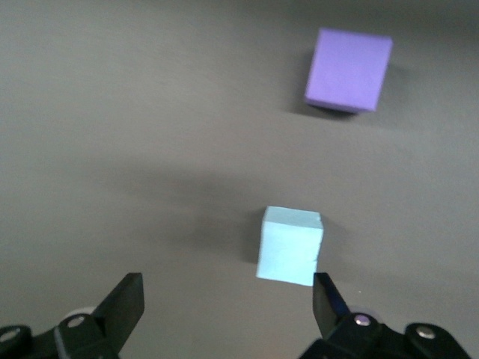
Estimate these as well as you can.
Which half of the photo could you skip when looking for the purple block located at (348, 69), right or left?
Options: left | right
=> left
If I add a logo on one half, which half makes it overlap the purple block located at (348, 69), right or left?
Options: right | left
=> right
